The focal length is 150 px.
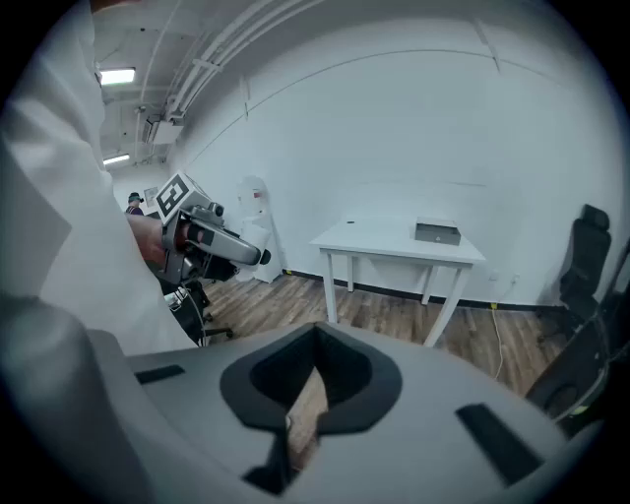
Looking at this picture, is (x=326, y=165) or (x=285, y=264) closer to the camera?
(x=326, y=165)

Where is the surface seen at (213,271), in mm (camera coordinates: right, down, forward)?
(-161, 32, 206)

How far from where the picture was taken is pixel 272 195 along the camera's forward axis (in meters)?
1.34

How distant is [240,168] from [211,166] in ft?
2.10

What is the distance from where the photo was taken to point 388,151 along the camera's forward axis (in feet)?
2.60

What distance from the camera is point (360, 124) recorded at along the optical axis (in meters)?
0.78

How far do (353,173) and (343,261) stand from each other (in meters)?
0.74

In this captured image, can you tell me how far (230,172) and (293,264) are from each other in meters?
1.27

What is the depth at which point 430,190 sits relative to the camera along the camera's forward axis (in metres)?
0.78

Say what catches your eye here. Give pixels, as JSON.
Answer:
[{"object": "grey box", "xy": [437, 232]}]

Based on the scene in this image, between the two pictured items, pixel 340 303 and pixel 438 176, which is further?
pixel 340 303

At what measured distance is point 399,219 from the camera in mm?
919

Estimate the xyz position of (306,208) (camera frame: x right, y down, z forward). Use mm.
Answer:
(-79, -362, 1240)

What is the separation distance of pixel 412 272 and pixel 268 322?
1256 millimetres

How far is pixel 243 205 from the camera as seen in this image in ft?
4.31

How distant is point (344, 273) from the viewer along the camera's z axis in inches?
54.44

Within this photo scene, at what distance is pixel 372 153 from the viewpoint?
2.762ft

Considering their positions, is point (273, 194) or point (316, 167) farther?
point (273, 194)
